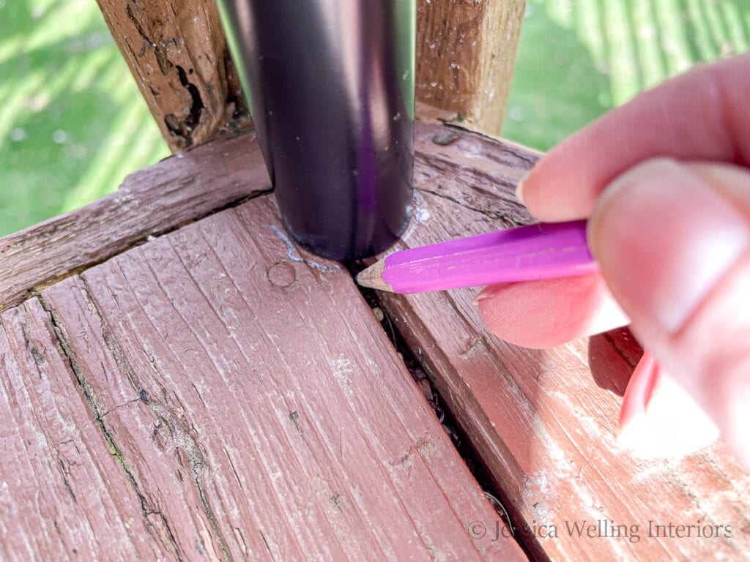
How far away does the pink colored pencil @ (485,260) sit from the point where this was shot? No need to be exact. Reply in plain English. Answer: It's about 0.13m away.
